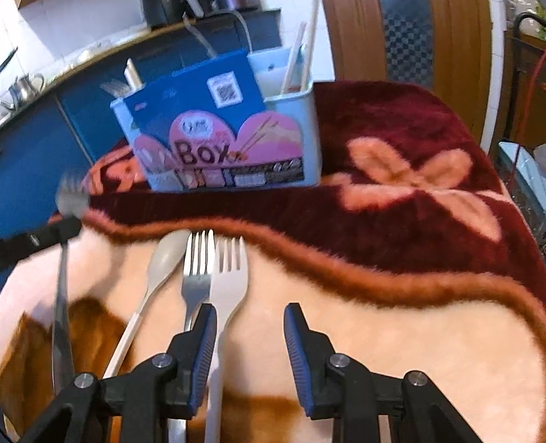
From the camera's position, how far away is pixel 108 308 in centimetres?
16.7

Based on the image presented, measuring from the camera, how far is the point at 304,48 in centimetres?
19.3

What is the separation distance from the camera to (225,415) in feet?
0.349

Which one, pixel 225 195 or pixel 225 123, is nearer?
pixel 225 123

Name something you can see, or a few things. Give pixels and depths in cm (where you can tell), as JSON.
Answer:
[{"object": "spoon", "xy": [160, 263], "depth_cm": 18.2}, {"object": "white fork", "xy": [223, 289], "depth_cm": 16.3}, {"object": "chopsticks", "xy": [311, 37]}, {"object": "metal fork", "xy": [61, 289]}]

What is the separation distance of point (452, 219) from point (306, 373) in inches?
6.58

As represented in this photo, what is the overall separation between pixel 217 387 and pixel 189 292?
6.9 centimetres

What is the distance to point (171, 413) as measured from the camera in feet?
0.188

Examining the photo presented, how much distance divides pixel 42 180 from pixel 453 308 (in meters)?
0.852

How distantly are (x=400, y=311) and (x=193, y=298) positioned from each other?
0.128 meters

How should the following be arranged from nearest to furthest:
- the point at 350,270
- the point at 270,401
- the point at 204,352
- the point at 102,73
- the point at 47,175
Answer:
the point at 204,352, the point at 270,401, the point at 350,270, the point at 47,175, the point at 102,73

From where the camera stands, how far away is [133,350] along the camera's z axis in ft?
0.461

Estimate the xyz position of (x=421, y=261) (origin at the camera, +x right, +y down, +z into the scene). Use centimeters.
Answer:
(9.7, 2.4, 15.3)

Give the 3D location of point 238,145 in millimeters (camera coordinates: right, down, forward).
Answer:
(-27, -61, 207)

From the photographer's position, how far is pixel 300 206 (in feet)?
0.683

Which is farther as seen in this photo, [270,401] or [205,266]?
[205,266]

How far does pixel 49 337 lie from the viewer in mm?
153

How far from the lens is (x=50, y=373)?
0.416ft
